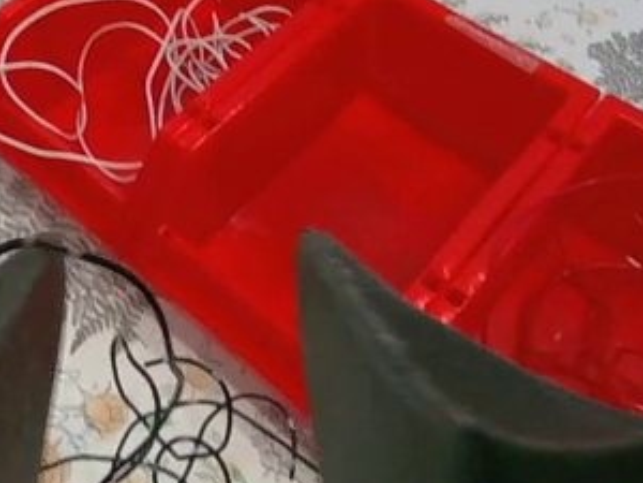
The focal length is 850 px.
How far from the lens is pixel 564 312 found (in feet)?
1.330

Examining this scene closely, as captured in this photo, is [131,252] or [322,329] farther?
[131,252]

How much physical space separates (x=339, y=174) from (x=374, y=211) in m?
0.026

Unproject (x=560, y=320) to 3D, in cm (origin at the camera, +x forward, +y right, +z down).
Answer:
(40.3, 10.5, 3.4)

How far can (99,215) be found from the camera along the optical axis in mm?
373

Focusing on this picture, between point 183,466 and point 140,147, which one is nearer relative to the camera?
point 183,466

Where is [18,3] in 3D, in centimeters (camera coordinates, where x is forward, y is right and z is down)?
(38.0, -14.5, -11.4)

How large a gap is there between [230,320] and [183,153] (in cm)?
7.2

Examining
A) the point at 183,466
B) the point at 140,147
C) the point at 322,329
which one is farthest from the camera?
the point at 140,147

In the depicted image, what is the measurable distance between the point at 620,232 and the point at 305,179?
146 millimetres

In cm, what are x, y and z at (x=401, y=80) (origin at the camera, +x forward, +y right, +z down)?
(43.0, 4.0, -8.1)

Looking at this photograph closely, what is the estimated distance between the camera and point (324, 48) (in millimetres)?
388

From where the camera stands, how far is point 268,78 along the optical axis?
363mm

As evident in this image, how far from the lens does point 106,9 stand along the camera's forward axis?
1.372ft

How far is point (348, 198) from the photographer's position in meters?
0.428

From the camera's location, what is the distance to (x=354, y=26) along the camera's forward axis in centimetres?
39.9

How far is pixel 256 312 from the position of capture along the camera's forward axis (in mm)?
348

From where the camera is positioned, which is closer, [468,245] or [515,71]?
[468,245]

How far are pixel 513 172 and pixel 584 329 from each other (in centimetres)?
9.3

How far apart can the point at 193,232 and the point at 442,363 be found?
0.306 meters

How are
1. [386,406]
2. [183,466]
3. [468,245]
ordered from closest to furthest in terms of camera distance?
[386,406], [468,245], [183,466]

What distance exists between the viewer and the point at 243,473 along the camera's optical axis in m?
0.362

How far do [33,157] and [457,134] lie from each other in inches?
8.21
